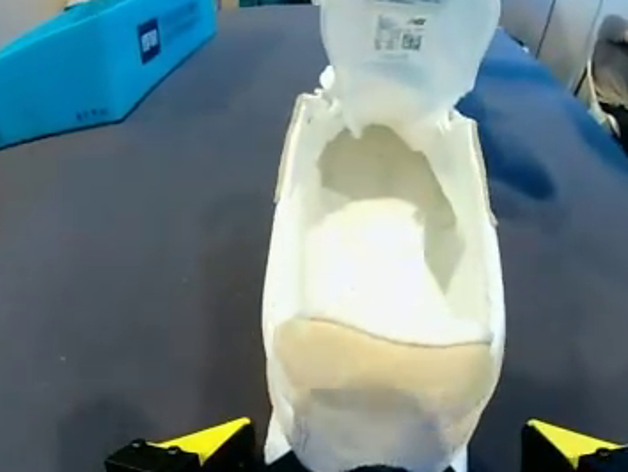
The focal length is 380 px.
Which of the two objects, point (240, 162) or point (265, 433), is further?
point (240, 162)

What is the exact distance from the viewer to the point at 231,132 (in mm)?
359

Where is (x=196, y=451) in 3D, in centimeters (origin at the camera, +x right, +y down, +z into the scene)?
(-3.1, 5.0, 7.7)

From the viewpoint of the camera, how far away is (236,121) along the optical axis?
1.233 feet

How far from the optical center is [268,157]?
32.4 cm

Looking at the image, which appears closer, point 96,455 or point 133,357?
point 96,455

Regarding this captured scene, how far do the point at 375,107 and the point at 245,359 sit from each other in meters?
0.15

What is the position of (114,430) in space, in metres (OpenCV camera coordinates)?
(-0.114, 0.097, 0.163)

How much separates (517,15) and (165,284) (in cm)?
223.0

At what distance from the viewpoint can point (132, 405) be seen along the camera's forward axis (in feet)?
0.57

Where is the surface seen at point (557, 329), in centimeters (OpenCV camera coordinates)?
(15.2, 5.6, 19.4)

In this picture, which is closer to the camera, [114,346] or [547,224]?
[114,346]

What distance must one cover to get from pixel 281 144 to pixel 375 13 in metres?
0.20

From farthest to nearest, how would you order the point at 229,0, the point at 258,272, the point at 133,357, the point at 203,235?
the point at 229,0 → the point at 203,235 → the point at 258,272 → the point at 133,357

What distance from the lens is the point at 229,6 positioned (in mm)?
1885

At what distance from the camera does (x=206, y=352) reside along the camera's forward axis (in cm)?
19.6

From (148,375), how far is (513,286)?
0.763 feet

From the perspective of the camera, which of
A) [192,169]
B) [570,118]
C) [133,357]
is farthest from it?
[570,118]

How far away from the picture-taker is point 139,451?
0.07m

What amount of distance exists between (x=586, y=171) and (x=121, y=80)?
0.54m

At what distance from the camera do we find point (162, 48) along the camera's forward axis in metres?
0.47

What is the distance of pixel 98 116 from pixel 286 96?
0.777 ft

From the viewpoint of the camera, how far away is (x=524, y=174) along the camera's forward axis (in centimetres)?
31.0
